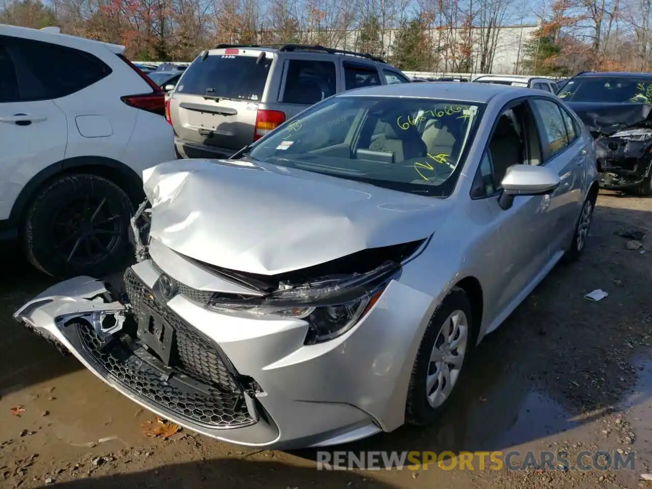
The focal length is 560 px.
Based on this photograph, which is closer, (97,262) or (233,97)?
(97,262)

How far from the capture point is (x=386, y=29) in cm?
2939

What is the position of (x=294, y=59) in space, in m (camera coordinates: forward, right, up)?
(6.94, -0.40, 2.30)

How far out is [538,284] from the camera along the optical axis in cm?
470

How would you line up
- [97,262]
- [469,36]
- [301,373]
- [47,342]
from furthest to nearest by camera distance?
[469,36] → [97,262] → [47,342] → [301,373]

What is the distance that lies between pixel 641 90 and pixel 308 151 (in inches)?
310

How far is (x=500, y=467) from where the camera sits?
2.67 m

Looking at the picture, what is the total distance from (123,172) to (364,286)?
2895 millimetres

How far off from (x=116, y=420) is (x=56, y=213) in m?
1.92

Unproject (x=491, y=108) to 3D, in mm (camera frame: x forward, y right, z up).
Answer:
(3451, 1020, 838)

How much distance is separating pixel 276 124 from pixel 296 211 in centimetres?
420

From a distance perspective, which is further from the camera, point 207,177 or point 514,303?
point 514,303

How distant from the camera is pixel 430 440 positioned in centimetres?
282

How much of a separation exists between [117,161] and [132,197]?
345 millimetres

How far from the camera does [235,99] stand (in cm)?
673

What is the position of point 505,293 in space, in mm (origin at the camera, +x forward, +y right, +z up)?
(3441, 1102, -303)

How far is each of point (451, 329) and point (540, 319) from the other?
172 cm

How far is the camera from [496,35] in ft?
97.5

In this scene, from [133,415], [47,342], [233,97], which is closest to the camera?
[133,415]

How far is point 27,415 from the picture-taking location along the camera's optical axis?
112 inches

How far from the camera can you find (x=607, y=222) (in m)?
6.96

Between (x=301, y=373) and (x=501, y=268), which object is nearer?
(x=301, y=373)

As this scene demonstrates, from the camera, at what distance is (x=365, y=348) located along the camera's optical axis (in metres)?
2.27
